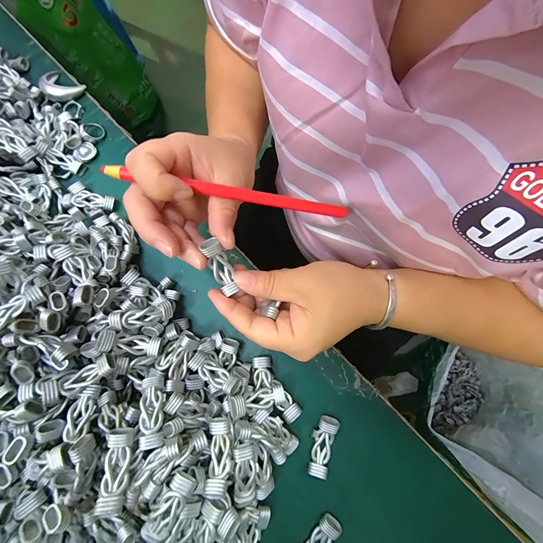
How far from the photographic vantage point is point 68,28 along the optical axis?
67.4 centimetres

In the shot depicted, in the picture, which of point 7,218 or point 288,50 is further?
point 7,218

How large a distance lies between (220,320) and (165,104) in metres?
1.171

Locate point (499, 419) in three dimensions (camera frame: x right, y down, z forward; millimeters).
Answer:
(438, 285, 527)

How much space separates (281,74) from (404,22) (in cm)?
8.7

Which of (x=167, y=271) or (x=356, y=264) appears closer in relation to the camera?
(x=167, y=271)

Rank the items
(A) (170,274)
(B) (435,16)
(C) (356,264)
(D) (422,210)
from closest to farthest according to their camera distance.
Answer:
(B) (435,16) → (D) (422,210) → (A) (170,274) → (C) (356,264)

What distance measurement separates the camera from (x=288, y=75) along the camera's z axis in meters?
0.198

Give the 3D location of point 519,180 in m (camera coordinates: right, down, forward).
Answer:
(0.125, -0.046, 0.135)

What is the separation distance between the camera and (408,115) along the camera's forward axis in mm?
170

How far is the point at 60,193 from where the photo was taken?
0.867ft

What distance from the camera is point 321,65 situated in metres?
0.185

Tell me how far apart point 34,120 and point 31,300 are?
0.220 m

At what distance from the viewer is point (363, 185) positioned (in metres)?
0.227

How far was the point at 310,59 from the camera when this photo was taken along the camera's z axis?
0.606 ft

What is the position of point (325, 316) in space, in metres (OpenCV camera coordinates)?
(0.036, 0.030, 0.181)

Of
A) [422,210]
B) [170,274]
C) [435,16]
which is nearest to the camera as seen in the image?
[435,16]

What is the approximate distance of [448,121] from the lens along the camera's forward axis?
0.154 metres

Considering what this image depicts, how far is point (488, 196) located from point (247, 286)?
6.05 inches

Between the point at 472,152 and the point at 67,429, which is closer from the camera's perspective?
the point at 472,152

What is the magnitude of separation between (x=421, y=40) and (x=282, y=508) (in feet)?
1.067

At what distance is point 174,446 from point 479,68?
0.897 ft

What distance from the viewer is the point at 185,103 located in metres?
1.123
